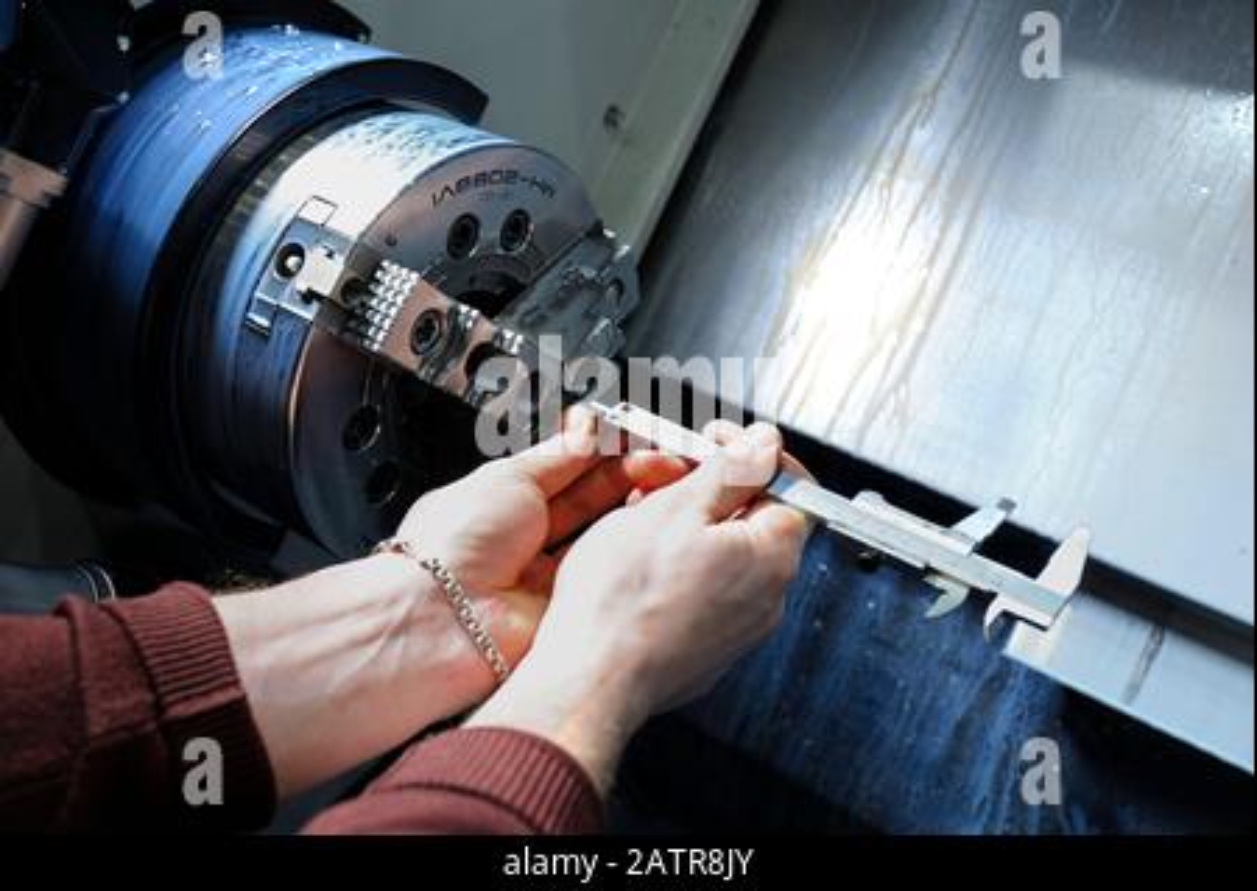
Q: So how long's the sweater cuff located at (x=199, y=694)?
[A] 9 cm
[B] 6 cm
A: A
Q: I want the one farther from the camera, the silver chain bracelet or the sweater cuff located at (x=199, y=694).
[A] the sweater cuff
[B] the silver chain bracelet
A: B
